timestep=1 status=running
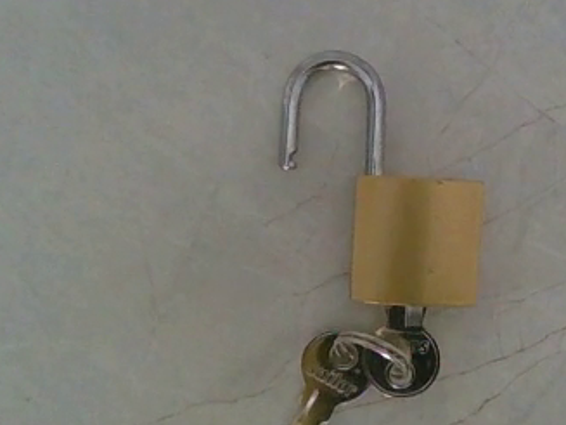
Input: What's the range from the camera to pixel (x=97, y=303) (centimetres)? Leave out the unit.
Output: 14.1
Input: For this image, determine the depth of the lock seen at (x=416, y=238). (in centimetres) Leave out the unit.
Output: 12.7
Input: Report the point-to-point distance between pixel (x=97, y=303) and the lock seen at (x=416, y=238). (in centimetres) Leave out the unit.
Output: 6.5
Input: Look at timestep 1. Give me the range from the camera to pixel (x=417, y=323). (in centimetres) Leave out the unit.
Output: 13.5
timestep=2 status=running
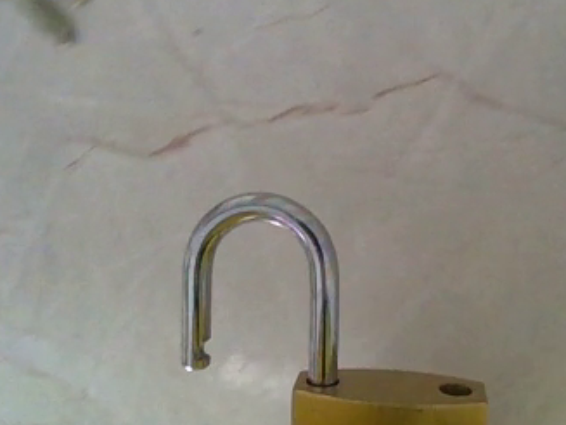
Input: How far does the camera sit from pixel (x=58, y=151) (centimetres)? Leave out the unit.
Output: 12.9
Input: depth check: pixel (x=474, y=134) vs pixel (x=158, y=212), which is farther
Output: pixel (x=158, y=212)
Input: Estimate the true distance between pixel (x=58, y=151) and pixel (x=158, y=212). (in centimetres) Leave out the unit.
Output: 2.3
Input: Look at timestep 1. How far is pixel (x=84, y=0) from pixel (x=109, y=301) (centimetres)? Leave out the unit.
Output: 5.9
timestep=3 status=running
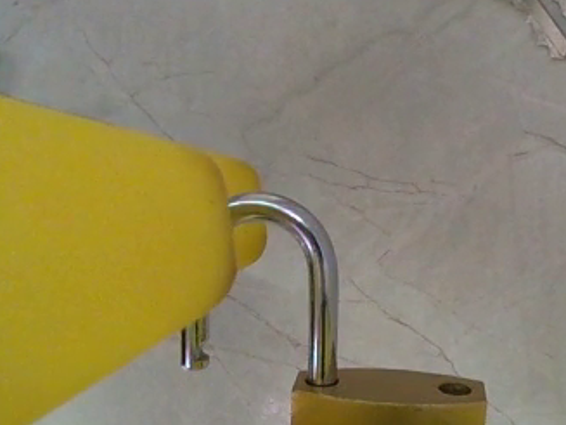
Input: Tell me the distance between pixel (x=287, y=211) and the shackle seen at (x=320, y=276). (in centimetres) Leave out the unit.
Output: 1.0
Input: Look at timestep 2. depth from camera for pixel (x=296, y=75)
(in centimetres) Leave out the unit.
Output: 10.5
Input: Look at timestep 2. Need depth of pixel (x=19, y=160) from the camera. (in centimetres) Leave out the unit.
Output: 13.4
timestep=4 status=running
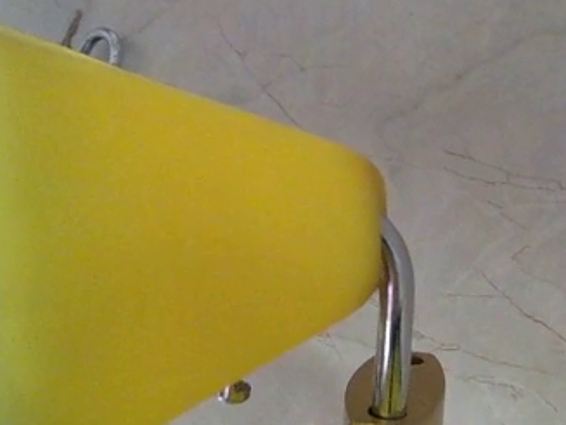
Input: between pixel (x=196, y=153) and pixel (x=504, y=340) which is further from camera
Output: pixel (x=504, y=340)
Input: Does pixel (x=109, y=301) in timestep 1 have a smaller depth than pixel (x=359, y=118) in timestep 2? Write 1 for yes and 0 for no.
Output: 0
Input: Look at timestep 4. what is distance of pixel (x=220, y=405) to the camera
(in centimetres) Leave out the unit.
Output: 19.9
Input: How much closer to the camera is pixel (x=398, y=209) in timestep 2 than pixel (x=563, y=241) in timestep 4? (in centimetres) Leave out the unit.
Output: 4.3
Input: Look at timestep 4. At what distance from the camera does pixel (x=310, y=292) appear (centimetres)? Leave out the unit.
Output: 6.3
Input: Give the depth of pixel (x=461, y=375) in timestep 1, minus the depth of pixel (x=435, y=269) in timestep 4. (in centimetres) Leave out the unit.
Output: -2.6
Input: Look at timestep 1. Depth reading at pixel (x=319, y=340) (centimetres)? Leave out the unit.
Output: 13.8
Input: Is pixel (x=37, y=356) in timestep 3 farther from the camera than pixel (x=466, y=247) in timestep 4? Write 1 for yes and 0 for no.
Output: 0
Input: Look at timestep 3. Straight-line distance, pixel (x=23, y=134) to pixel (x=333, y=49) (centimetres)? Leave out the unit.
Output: 11.9
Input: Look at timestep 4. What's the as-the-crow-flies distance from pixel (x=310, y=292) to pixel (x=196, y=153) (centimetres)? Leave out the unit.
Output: 1.7
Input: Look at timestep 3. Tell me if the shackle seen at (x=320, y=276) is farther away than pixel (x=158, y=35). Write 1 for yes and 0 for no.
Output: 0
